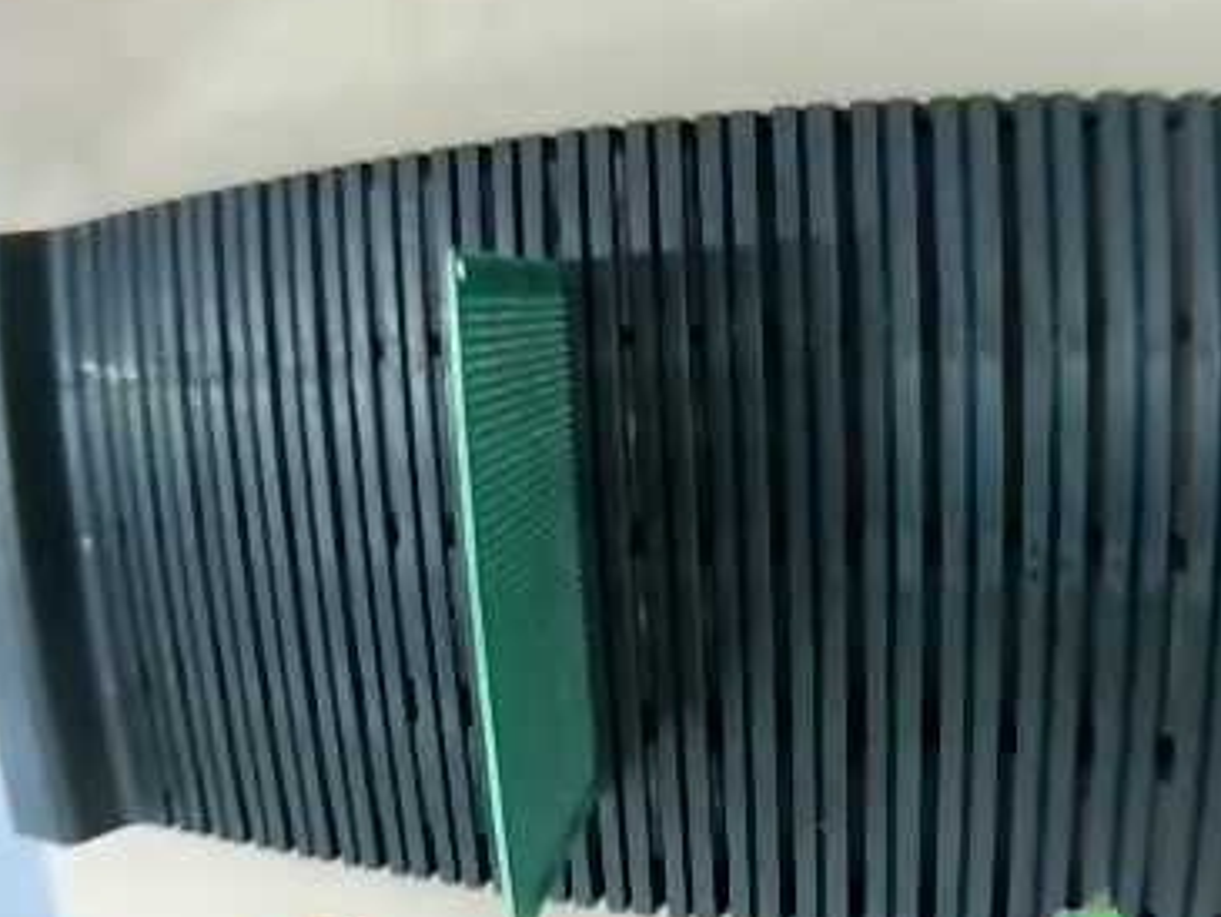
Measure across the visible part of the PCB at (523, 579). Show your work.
Real span ≈ 12.0 cm
Opposite edges: (501, 259), (547, 900)
Apparent span = √((547 − 501)² + (900 − 259)²) = 643 px
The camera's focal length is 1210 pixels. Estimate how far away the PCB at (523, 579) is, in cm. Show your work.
Distance from the camera = focal length × real span ÷ apparent span = 1210 × 12.0 ÷ 643 = 22.6 cm
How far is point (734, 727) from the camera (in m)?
0.260
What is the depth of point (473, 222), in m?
0.252
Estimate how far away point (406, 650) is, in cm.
28.7
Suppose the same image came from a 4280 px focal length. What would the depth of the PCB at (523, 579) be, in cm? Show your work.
Distance from the camera = focal length × real span ÷ apparent span = 4280 × 12.0 ÷ 643 = 79.9 cm
